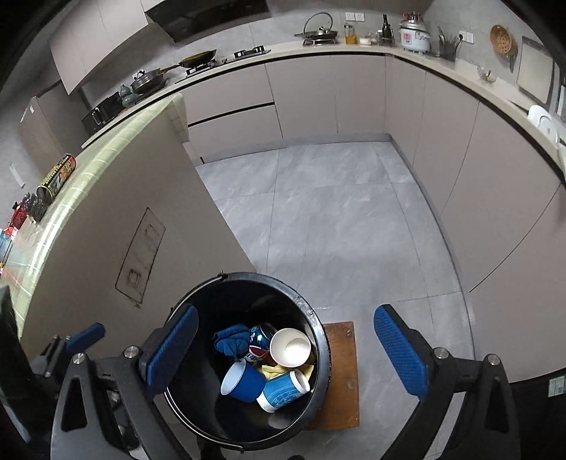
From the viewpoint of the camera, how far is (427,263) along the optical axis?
3.017 ft

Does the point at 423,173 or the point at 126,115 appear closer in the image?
the point at 423,173

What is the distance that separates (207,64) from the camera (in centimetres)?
120.8

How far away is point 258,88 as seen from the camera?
48.59 inches

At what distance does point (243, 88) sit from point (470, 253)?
5.481 feet

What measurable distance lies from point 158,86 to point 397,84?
6.421 feet

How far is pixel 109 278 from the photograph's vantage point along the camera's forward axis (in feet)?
0.92

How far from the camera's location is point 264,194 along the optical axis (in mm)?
1409

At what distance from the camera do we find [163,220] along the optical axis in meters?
0.45

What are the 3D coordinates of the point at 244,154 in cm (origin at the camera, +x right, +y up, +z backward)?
(-34.5, 77.3, -174.6)

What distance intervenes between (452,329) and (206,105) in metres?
2.06

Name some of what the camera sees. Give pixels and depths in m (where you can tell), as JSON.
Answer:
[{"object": "tin", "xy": [56, 175]}, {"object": "wooden board", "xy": [341, 371], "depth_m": 0.404}, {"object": "beige counter island", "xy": [116, 198], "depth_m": 0.292}, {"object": "cola can", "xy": [260, 341]}, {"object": "crumpled blue cloth", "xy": [230, 340]}]

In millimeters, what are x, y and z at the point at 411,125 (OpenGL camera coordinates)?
(780, 732, -1025)

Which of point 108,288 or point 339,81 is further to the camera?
point 339,81

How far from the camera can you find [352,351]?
42.1 cm

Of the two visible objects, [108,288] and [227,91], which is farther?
[227,91]

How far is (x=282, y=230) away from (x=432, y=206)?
889 millimetres

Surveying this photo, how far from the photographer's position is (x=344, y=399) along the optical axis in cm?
36.6
